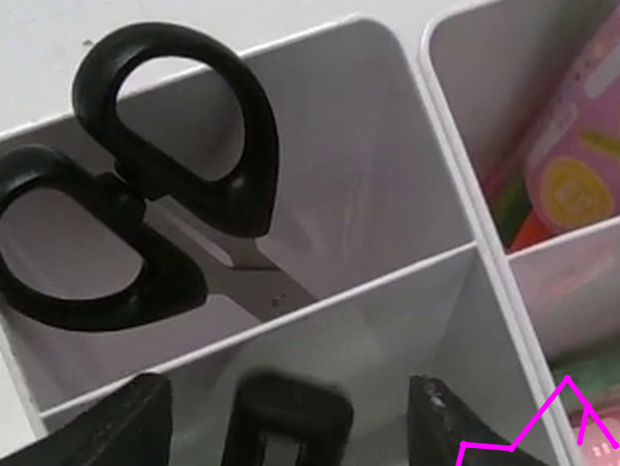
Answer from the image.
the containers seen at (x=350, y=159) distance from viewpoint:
8 inches
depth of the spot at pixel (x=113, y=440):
4 inches
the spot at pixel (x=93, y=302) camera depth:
6 inches
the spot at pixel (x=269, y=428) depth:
6 inches
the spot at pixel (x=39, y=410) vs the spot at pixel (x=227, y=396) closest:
the spot at pixel (x=39, y=410)
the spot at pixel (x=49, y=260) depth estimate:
6 inches
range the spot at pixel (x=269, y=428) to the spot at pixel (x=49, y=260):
2 inches
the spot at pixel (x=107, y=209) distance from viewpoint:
6 inches
